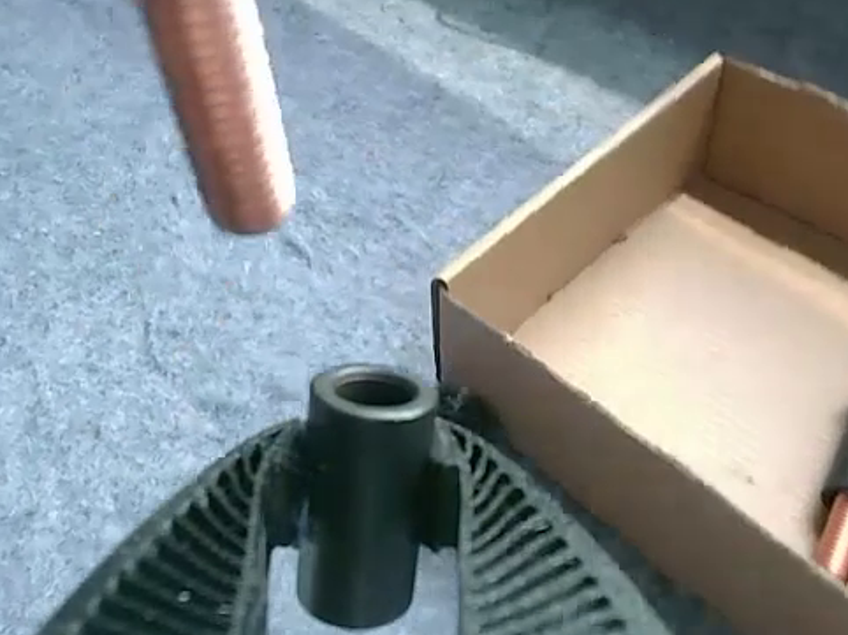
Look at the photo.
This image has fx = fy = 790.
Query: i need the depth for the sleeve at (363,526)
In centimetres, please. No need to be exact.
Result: 12 cm
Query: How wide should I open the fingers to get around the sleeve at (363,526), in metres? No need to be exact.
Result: 0.02 m
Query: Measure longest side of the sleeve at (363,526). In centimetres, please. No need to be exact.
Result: 4 cm
